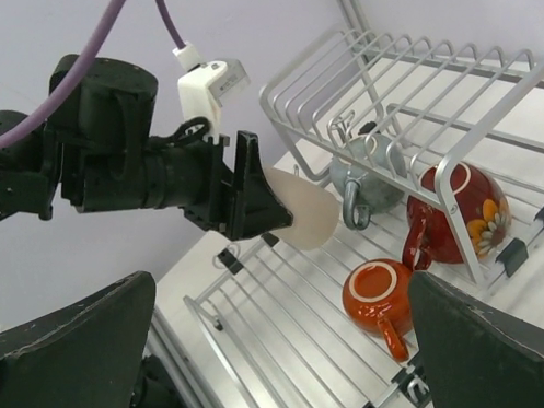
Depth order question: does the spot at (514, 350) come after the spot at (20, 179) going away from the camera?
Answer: No.
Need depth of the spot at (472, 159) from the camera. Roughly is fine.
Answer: 61 cm.
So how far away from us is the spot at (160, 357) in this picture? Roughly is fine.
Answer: 66 cm.
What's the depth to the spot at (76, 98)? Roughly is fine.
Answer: 30 cm.
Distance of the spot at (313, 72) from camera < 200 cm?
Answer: Yes.
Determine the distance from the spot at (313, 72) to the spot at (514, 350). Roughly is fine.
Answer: 88 cm.
